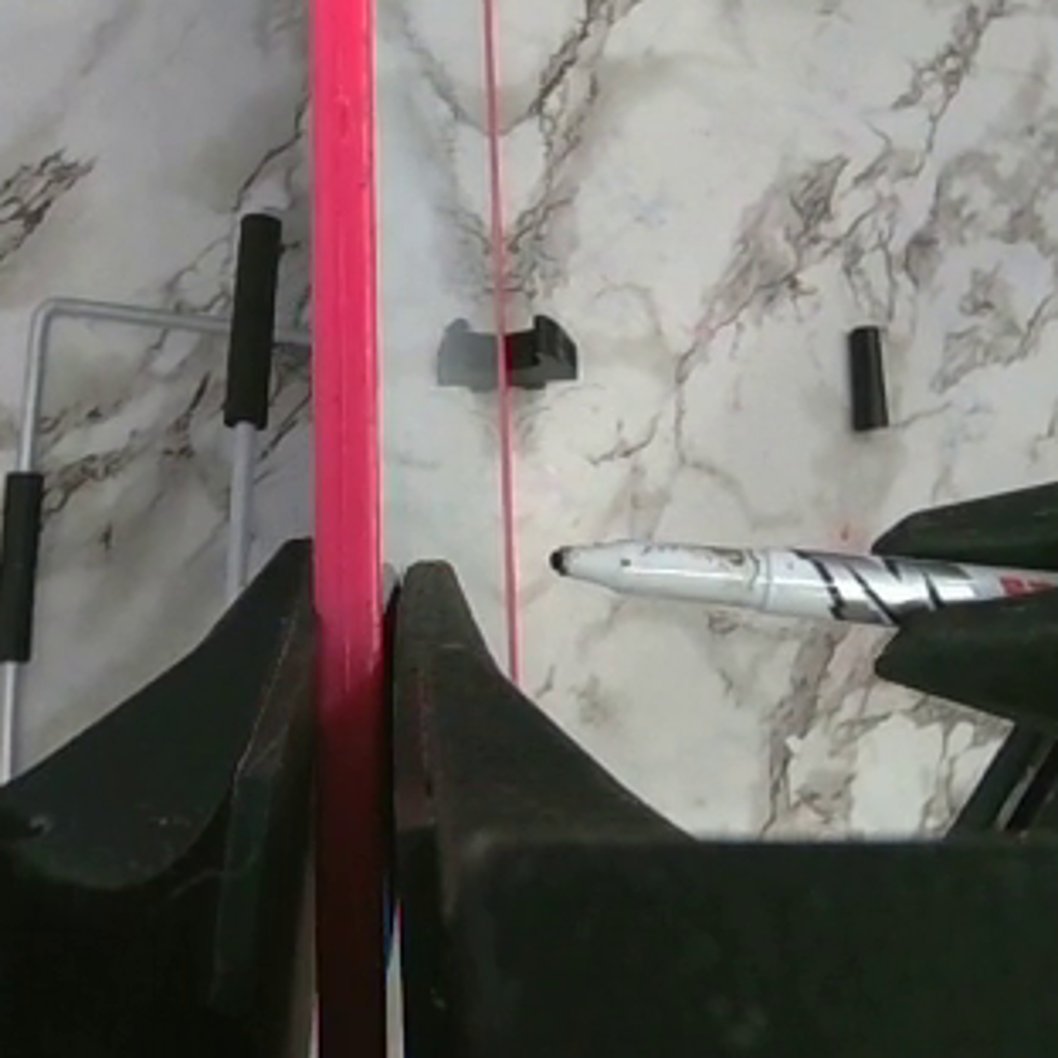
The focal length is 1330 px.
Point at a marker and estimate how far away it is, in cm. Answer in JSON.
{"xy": [785, 581], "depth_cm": 19.2}
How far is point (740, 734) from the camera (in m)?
0.462
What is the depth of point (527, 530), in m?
0.442
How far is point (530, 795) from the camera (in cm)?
8.3
